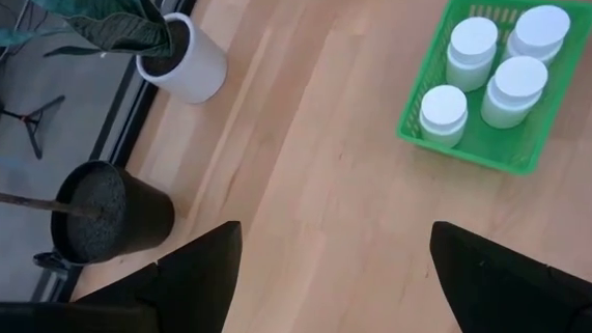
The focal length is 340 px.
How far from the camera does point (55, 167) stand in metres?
2.05

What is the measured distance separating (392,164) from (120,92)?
80.88 inches

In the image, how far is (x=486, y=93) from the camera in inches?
11.60

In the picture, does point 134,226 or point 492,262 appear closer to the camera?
point 492,262

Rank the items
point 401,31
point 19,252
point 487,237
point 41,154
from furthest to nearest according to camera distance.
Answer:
1. point 41,154
2. point 19,252
3. point 401,31
4. point 487,237

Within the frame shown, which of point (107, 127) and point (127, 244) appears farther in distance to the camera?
point (107, 127)

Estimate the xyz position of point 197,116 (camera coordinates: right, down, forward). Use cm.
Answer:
(-13.7, -6.9, 46.9)

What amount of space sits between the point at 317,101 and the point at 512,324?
1.163 ft

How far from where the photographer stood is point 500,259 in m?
0.07

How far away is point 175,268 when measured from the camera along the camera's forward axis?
71mm

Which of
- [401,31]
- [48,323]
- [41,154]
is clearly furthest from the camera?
[41,154]

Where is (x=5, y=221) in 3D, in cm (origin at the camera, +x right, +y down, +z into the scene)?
(-174.0, 32.9, 196.9)

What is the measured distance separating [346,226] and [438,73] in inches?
7.02

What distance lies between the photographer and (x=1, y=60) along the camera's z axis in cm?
261.0

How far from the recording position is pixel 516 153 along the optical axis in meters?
0.31

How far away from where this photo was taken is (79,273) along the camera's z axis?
0.48 m

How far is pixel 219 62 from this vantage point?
458 millimetres

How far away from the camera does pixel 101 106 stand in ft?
6.72

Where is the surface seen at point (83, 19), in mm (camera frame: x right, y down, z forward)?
(-185, -128, 291)

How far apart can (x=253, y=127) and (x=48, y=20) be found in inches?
112.85

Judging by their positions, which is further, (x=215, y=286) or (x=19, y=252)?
(x=19, y=252)

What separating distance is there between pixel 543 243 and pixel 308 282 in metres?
0.22

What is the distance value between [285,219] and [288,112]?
0.13m
